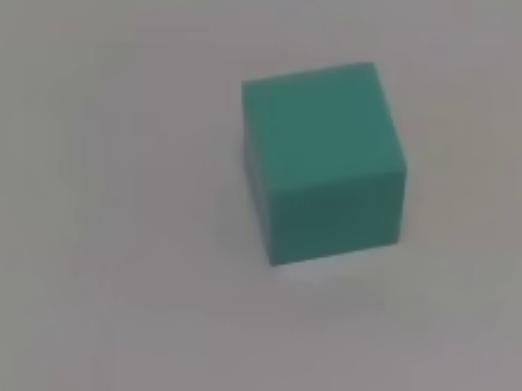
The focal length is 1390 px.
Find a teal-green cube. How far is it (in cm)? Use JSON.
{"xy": [323, 150], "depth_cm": 38.4}
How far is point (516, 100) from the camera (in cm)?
44.8
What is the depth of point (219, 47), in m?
0.46
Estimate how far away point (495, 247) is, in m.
0.41
